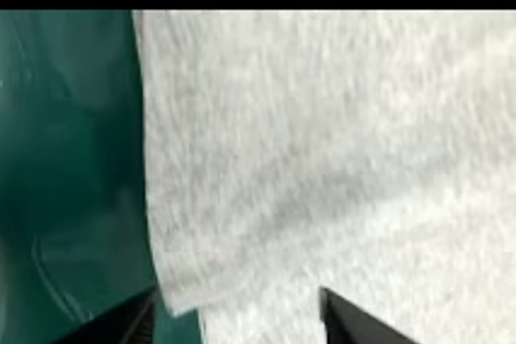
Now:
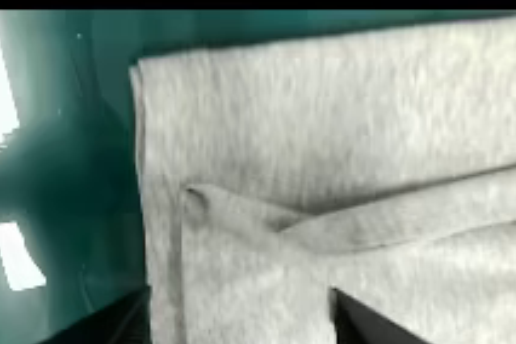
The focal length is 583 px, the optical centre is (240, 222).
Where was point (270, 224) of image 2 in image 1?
moved
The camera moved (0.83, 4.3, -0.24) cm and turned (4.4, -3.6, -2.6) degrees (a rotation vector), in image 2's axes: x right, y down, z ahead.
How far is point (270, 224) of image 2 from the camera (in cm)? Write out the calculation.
Match in image 1: it moved, so can't triangulate
Depth: about 21.7 cm
